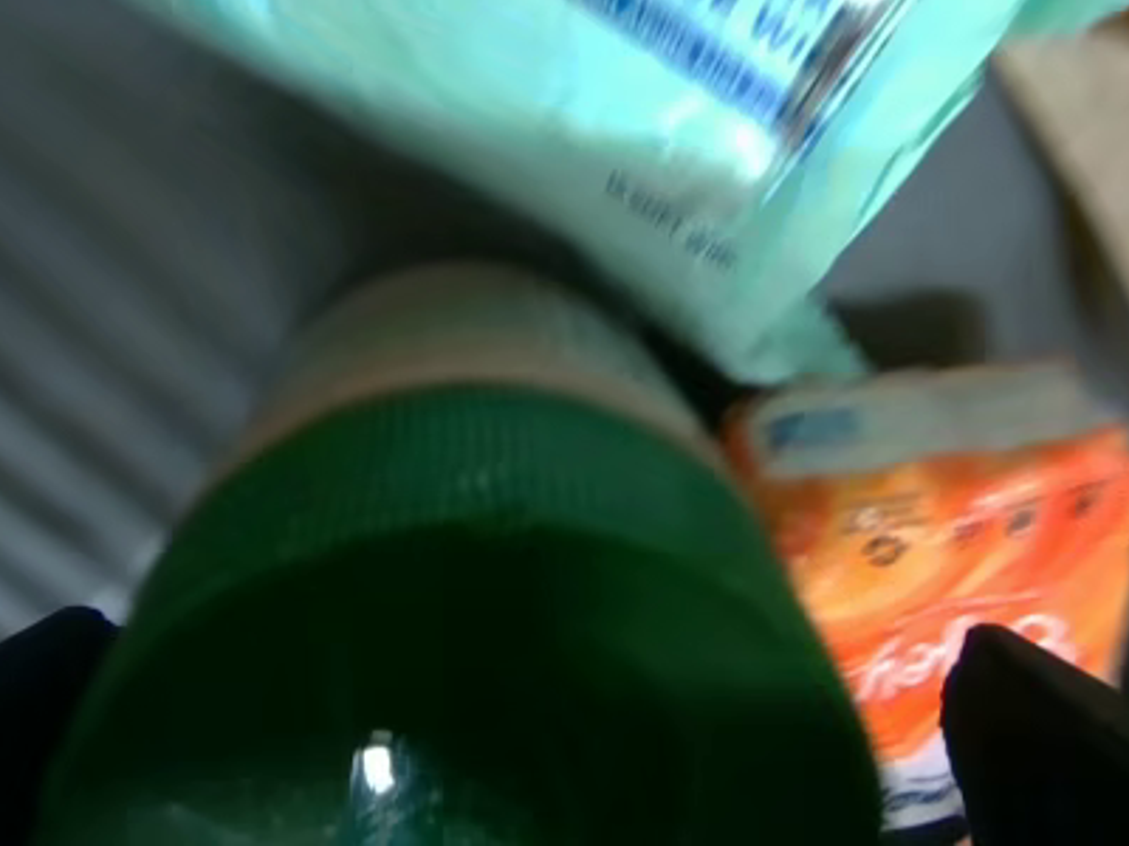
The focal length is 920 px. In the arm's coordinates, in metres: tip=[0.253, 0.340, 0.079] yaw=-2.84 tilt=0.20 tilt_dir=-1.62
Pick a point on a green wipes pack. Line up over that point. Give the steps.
Green wipes pack: pixel (661, 23)
Going straight down, the gripper lands at: (506, 448)
Offset right in the picture ≈ 0.017 m
Offset up in the picture ≈ 0.066 m
Picture right, in the arm's axes = (cos(yaw), sin(yaw)) = (cos(-2.84), sin(-2.84)) = (-0.955, -0.297)
Picture up, in the arm's axes = (-sin(yaw), cos(yaw)) = (0.297, -0.955)
Move = offset right × picture right + offset up × picture up = 0.017 × (-0.955, -0.297) + 0.066 × (0.297, -0.955) = (0.003, -0.068) m
Target = tip + move = (0.253, 0.340) + (0.003, -0.068) = (0.256, 0.272) m
Length of the move = √(0.003² + (-0.068)²) = 0.068 m
Lined up to begin with (within 0.02 m)? 0.068 ≥ 0.02, so no
